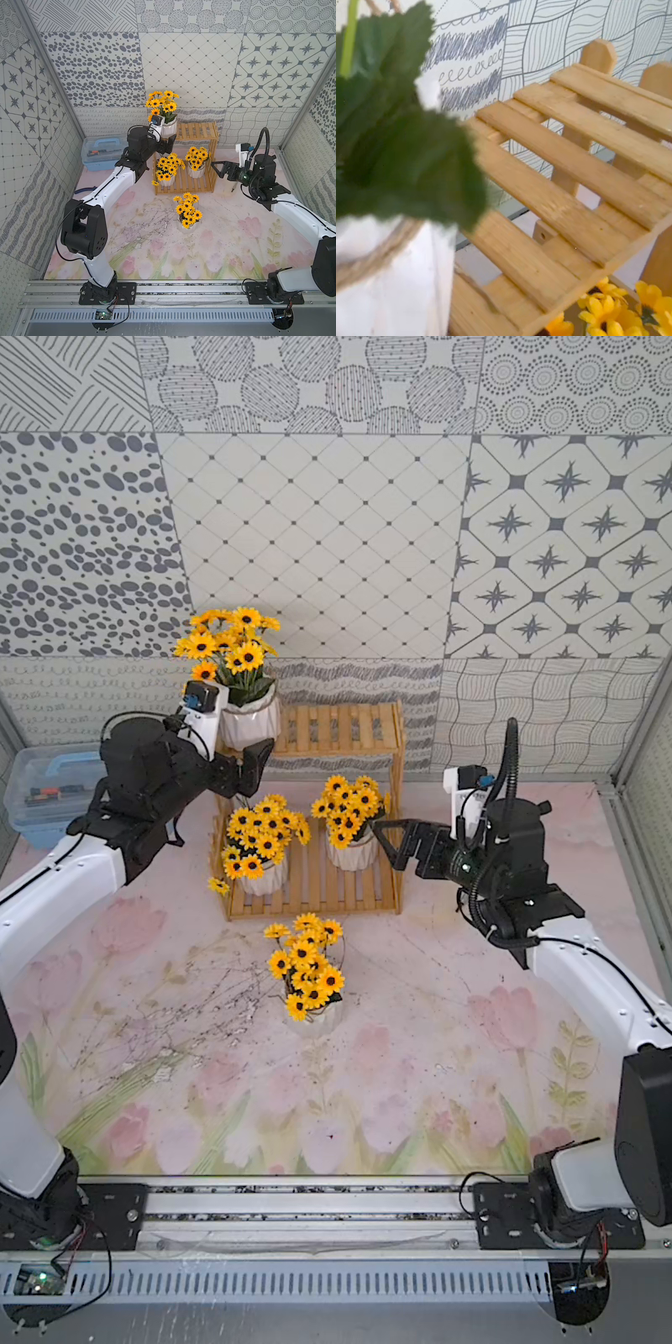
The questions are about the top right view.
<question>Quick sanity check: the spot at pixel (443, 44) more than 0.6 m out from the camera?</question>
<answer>No.</answer>
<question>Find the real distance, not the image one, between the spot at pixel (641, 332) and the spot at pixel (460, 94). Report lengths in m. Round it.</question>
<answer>Best guess: 0.28 m.</answer>
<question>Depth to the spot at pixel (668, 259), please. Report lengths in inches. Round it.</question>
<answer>I'd estimate 12 in.</answer>
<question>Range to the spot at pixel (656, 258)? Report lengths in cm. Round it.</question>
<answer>Roughly 32 cm.</answer>
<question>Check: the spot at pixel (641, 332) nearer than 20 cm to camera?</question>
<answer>No.</answer>
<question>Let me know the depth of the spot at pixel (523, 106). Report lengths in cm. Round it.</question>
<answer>The spot at pixel (523, 106) sits about 26 cm away.</answer>
